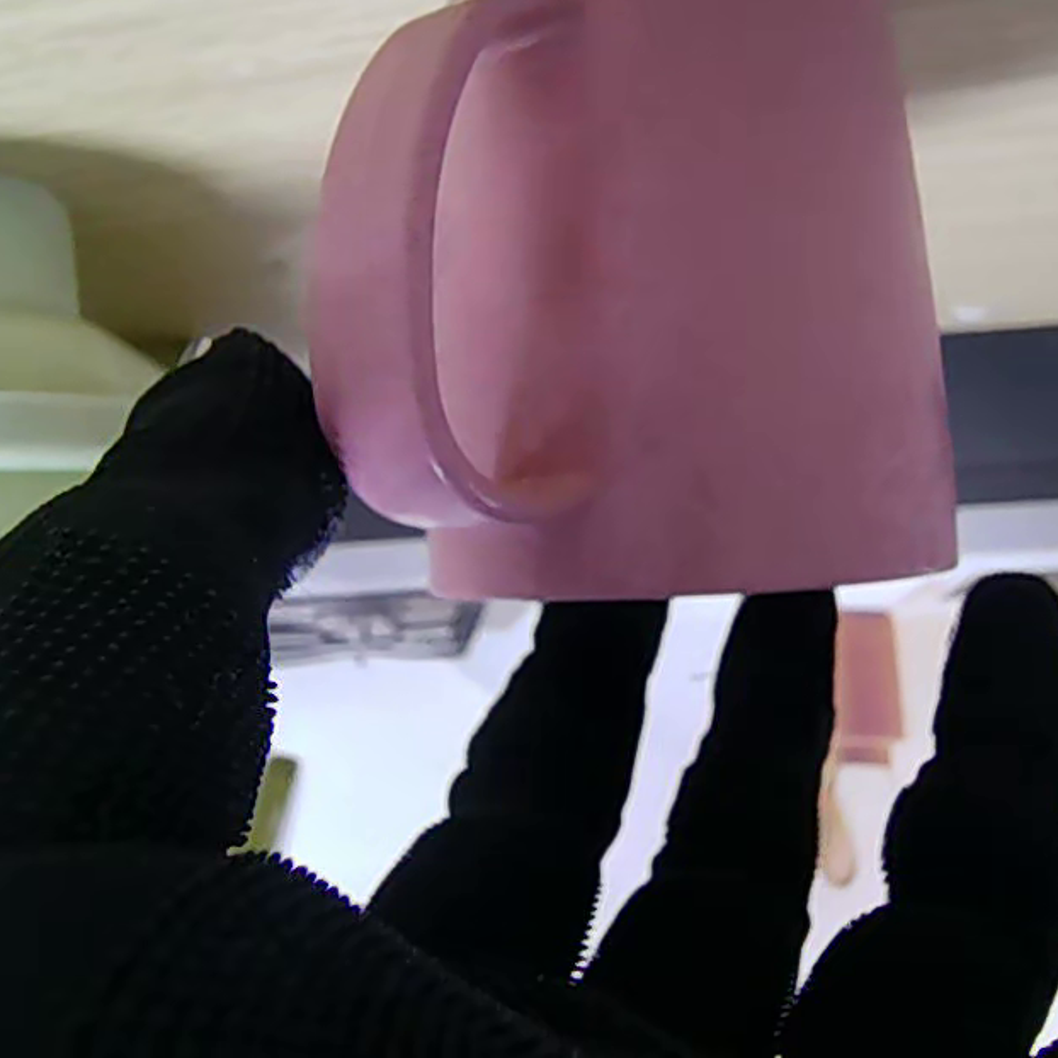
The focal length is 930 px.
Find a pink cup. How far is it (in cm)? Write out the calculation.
Position in the image: (628, 341)
Edge pixels: (315, 281), (919, 217)
Apparent span = √((919 - 315)² + (281 - 217)²) = 607 px
Actual span ≈ 7.2 cm
Depth = focal length × actual span / apparent span = 930 × 7.2 / 607 = 11.0 cm
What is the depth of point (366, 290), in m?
0.090
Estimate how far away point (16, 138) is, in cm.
18.4
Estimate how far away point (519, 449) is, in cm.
10.7
